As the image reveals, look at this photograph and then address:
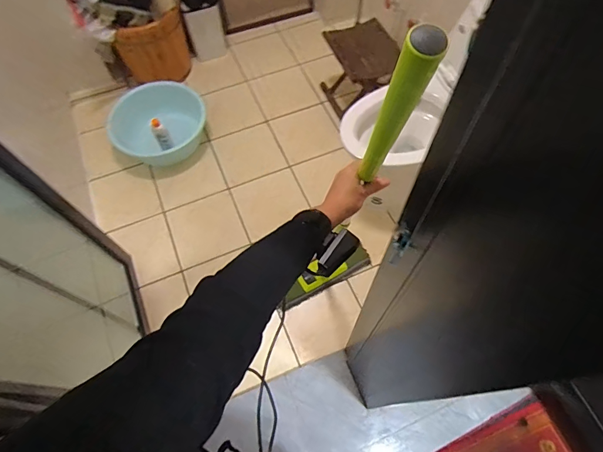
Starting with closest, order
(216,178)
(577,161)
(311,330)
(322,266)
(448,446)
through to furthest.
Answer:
(322,266) < (577,161) < (448,446) < (311,330) < (216,178)

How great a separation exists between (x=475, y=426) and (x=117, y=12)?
79.22 inches

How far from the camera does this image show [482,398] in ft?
4.34

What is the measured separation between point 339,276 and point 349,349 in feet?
0.97

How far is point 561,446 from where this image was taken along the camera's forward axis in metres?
1.22

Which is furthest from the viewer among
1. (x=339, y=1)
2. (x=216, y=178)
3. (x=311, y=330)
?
(x=339, y=1)

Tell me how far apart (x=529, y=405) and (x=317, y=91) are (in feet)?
5.19

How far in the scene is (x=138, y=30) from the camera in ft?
5.38

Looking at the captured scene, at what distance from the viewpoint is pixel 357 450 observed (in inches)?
49.04

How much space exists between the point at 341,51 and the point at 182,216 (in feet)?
3.48

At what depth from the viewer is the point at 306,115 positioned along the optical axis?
6.232 feet

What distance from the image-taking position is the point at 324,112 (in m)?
1.92

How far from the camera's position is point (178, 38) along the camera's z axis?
1.80 m

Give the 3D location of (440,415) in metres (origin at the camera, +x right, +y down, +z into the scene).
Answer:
(0.470, 0.642, 1.303)

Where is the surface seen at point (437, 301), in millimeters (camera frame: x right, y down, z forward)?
(462, 258, 1316)

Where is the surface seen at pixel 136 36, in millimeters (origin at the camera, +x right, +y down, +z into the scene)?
(-702, -804, 1648)

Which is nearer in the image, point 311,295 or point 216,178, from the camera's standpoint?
point 311,295

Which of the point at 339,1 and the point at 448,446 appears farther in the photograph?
the point at 339,1

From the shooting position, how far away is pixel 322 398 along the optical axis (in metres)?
1.33

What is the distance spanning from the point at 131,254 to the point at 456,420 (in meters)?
1.32

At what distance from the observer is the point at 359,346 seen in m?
1.39

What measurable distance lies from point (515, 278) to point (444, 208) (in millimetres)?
308

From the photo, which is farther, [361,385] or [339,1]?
[339,1]
